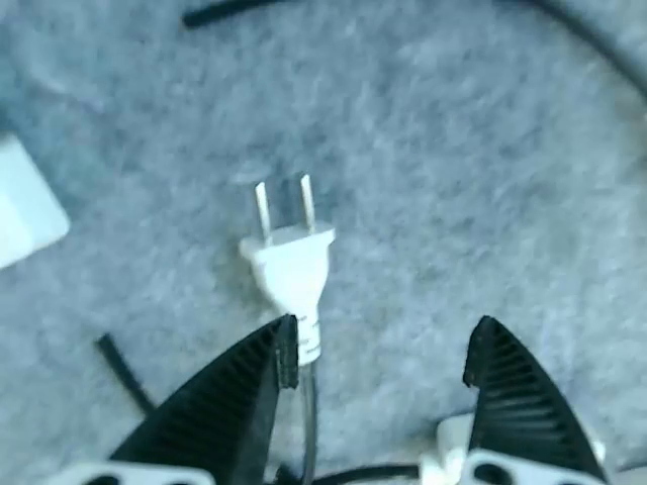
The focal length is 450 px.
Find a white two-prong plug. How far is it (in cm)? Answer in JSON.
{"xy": [288, 260], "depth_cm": 12.9}
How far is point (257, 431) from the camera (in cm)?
9.5
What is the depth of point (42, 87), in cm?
11.7
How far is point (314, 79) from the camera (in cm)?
12.1
